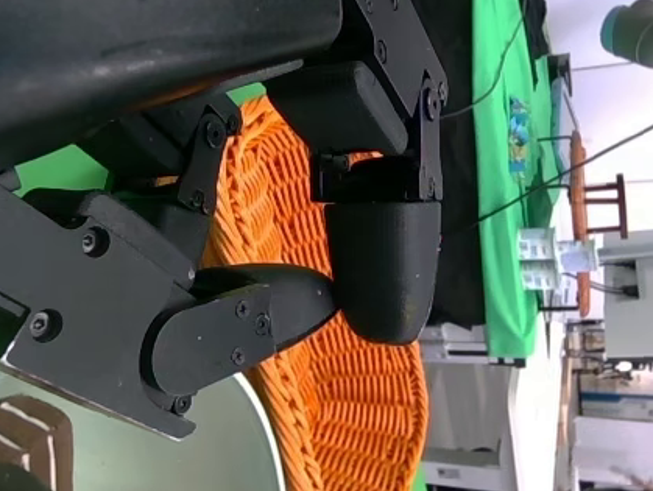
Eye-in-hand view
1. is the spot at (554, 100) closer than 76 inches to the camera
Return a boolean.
true
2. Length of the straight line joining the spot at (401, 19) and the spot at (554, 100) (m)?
1.536 metres
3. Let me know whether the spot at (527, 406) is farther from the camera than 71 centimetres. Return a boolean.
true
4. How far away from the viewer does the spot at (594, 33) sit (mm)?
1750 millimetres
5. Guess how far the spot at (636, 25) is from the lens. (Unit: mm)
1304 millimetres
